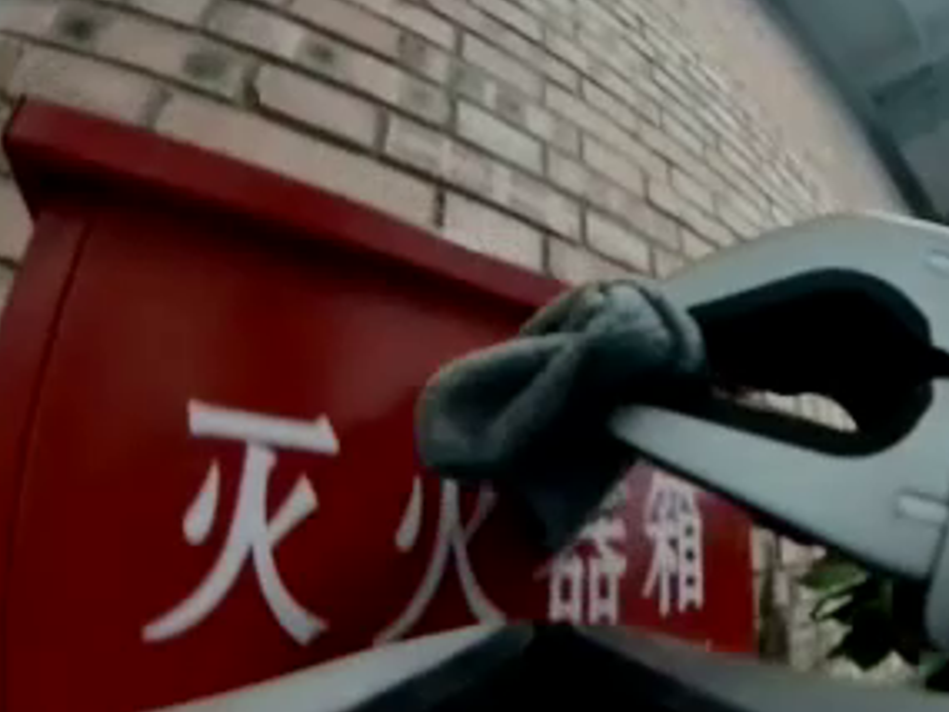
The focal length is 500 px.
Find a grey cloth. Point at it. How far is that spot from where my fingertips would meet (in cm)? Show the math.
Where the fingertips would meet: at (546, 607), depth: about 11.0 cm
Grey cloth: at (517, 414), depth: about 11.5 cm
Forward = object depth - fingertip depth = 11.5 - 11.0 = 0.5 cm
Right of the fingertips: about -0.7 cm
Down from the fingertips: about -4.5 cm
Distance = sqrt(forward^2 + right^2 + down^2) = sqrt(0.5^2 + (-0.7)^2 + (-4.5)^2) = 4.6 cm
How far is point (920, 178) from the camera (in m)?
2.420
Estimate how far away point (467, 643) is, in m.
0.096
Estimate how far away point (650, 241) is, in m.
0.628
